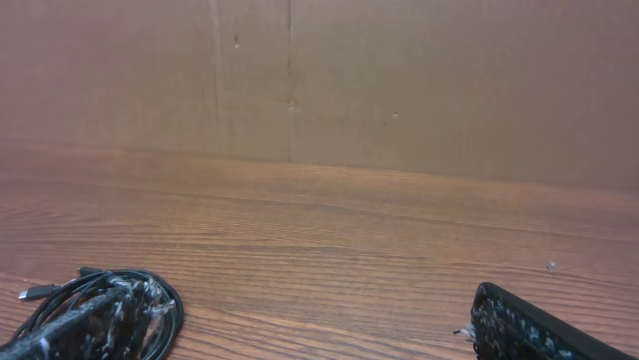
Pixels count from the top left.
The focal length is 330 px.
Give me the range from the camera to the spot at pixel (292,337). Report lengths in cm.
29.2cm
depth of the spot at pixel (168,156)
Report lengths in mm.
680mm
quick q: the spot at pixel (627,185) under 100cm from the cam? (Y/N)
Y
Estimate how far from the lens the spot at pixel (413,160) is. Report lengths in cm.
61.3cm
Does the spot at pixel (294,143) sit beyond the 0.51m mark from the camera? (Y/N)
Y
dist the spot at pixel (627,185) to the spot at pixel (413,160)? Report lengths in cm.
36.7cm
